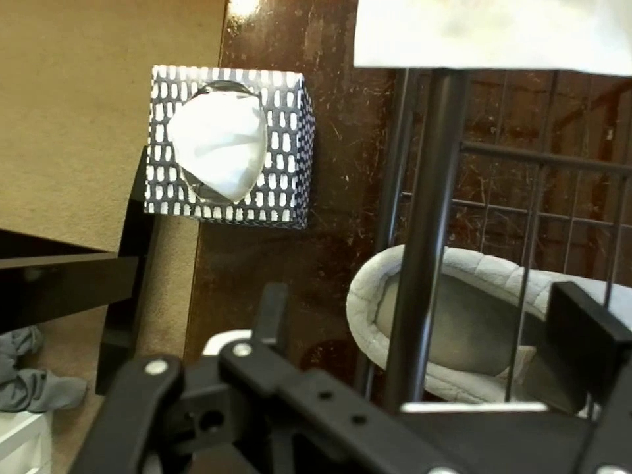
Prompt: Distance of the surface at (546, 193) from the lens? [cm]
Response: 47.6 cm.

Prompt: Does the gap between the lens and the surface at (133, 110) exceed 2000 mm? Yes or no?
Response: No.

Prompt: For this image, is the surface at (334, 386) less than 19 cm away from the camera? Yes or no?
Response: Yes.

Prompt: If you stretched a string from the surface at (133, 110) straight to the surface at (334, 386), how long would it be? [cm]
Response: 133.4 cm.

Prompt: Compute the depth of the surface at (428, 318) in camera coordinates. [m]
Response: 0.166 m.

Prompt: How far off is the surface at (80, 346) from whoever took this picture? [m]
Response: 1.320 m.

